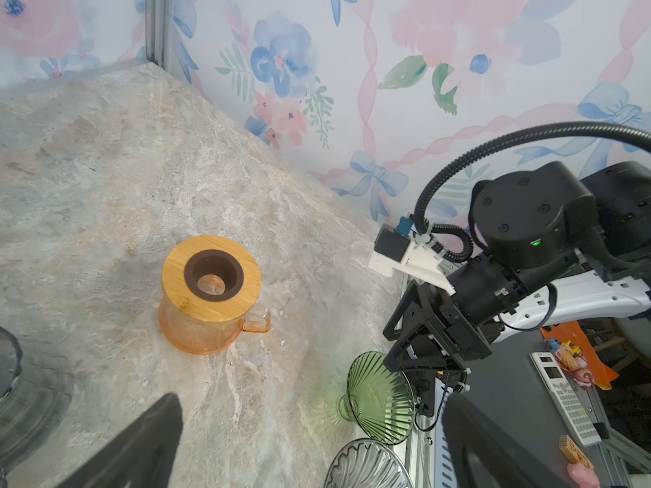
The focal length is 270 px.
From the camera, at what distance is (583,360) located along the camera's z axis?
0.675 metres

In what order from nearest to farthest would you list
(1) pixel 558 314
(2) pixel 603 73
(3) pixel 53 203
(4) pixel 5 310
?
(4) pixel 5 310
(3) pixel 53 203
(1) pixel 558 314
(2) pixel 603 73

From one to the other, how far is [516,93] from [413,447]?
0.567 metres

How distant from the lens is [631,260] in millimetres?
238

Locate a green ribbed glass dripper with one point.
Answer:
(379, 397)

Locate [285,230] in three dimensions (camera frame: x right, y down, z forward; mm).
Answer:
(-76, -22, 512)

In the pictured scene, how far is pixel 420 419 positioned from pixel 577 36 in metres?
0.590

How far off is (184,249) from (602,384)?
3.349 ft

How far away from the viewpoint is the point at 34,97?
41.4 cm

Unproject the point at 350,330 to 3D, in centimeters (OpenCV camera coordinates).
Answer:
(4.1, 13.6, 45.7)

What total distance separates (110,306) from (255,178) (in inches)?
12.89

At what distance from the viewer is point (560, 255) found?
256 mm

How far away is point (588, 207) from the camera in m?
0.210

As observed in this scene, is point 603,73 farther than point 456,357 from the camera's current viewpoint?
Yes

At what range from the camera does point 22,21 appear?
401mm

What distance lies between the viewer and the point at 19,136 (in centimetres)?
36.9

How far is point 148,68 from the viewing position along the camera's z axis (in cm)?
58.0

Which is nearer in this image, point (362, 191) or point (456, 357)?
point (456, 357)

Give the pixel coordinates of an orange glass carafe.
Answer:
(210, 296)
